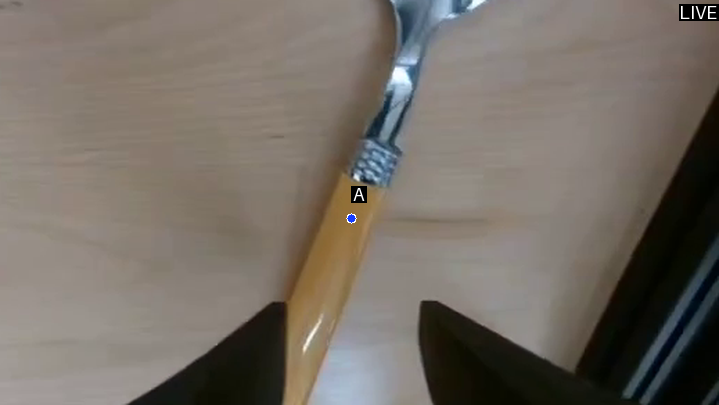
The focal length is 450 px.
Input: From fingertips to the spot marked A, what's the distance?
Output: Roughly 2.7 centimeters
